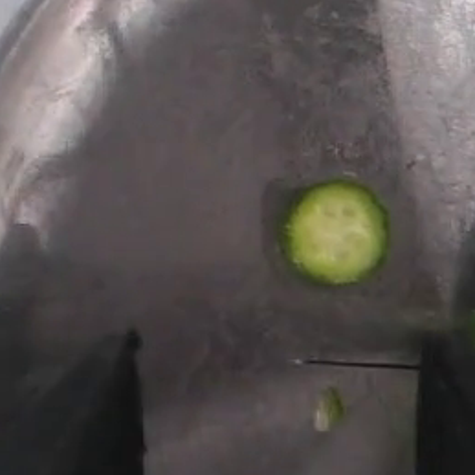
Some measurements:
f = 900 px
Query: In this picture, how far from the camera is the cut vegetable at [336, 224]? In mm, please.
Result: 195 millimetres.
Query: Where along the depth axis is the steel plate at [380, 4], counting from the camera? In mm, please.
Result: 231 millimetres.
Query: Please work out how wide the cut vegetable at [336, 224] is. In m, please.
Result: 0.023 metres.
